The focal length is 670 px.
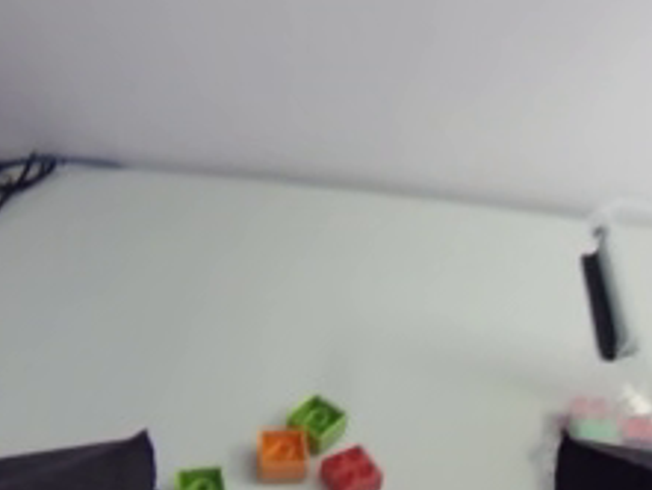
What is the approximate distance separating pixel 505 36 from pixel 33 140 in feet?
1.958

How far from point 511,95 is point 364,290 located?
285 mm

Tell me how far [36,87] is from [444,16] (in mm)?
497

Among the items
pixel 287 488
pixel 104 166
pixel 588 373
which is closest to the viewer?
pixel 287 488

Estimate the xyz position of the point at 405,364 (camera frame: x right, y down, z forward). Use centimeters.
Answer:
(6.7, 10.0, 55.1)

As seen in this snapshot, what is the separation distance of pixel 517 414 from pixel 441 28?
1.348ft

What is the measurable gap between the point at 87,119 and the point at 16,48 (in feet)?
0.430

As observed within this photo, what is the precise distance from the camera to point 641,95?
0.694 m

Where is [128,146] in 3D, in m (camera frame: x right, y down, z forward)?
(-0.247, -0.125, 0.807)

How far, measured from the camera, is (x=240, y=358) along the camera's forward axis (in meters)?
0.546

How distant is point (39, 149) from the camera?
0.822m

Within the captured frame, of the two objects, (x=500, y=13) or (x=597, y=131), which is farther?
(x=597, y=131)

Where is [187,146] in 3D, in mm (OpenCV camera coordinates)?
(-169, -121, 798)

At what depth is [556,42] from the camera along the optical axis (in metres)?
0.676

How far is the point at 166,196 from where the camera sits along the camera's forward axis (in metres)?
0.760

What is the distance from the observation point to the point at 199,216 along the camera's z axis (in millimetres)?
724

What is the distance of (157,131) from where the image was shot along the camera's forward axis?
0.789 m

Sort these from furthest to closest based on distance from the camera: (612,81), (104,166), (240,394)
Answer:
(104,166) → (612,81) → (240,394)

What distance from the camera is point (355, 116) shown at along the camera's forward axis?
2.476ft

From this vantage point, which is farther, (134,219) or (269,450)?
(134,219)

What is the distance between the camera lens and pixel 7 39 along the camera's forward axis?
2.415ft

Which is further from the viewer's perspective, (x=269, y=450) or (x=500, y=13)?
(x=500, y=13)

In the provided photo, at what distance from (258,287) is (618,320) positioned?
36.1cm
